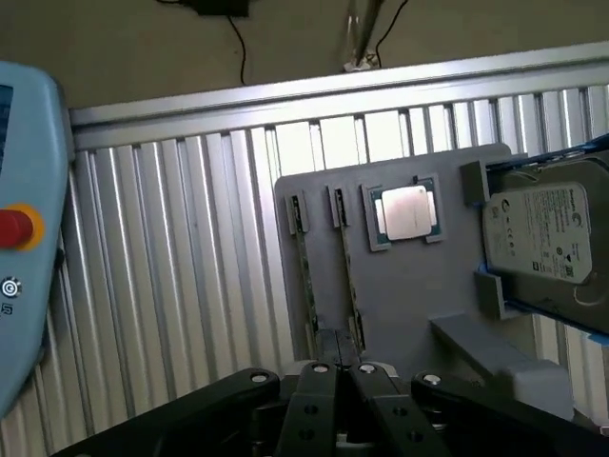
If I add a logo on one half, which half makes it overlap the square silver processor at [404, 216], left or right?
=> right
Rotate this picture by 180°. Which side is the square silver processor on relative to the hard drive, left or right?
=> right
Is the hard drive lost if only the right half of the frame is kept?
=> no
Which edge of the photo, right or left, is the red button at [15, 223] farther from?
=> right
